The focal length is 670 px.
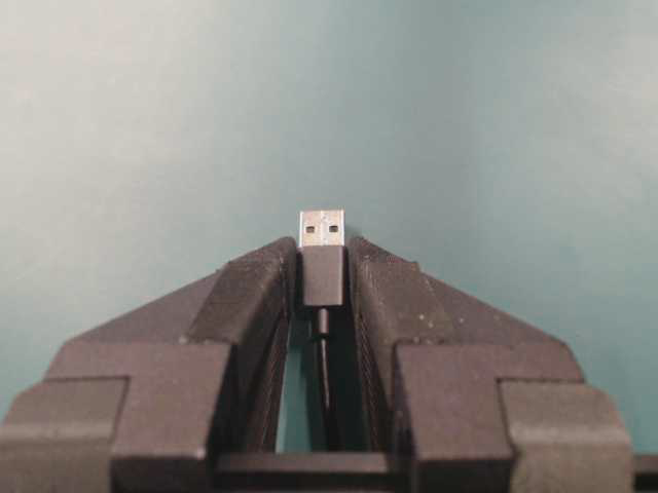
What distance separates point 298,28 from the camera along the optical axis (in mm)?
213

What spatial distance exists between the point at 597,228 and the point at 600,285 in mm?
16

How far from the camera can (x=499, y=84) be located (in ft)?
0.636

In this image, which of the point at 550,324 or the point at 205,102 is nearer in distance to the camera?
the point at 550,324

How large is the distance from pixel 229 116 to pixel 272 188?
0.032 metres

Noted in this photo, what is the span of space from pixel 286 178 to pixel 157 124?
0.149 feet

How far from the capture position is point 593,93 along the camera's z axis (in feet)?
0.607

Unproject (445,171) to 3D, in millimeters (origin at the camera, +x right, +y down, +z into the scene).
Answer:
(33, -23, 182)

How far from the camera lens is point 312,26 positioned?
213 mm

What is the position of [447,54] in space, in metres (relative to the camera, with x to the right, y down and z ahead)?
(0.037, -0.060, 0.202)

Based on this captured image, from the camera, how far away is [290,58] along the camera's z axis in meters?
0.208

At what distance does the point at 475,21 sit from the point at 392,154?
56mm

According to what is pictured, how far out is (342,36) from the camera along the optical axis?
0.210m

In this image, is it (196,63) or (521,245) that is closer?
(521,245)

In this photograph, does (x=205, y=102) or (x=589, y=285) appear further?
(x=205, y=102)

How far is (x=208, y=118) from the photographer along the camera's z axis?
0.199m

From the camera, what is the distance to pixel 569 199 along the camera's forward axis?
170 mm

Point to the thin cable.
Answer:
[321,344]
